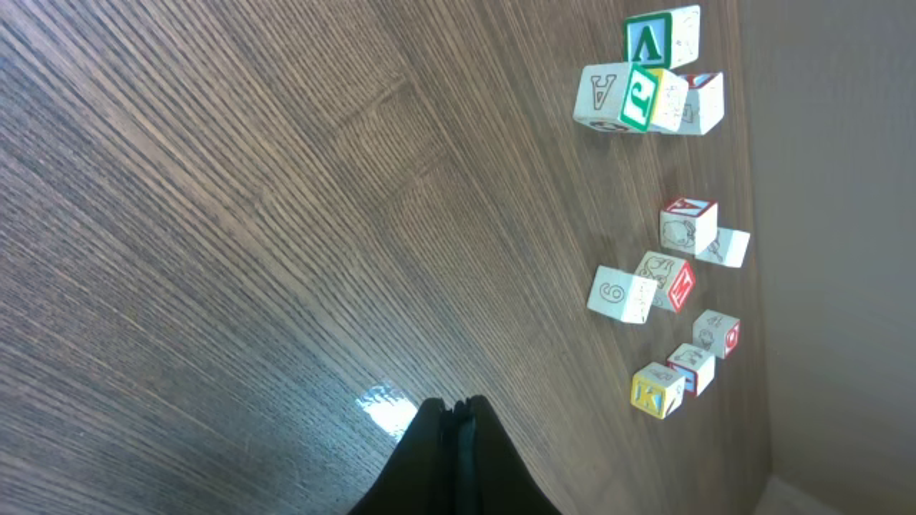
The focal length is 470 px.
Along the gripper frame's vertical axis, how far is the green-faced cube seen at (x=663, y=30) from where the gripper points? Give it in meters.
0.073 m up

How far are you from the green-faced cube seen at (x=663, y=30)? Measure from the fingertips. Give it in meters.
about 0.250 m

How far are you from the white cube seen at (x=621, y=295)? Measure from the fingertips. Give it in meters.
about 0.223 m

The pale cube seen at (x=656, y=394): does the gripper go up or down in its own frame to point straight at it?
down

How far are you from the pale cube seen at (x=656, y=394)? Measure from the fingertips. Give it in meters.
about 0.326 m

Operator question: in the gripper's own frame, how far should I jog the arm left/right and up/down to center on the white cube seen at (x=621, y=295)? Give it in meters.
0.103 m right, then 0.077 m down

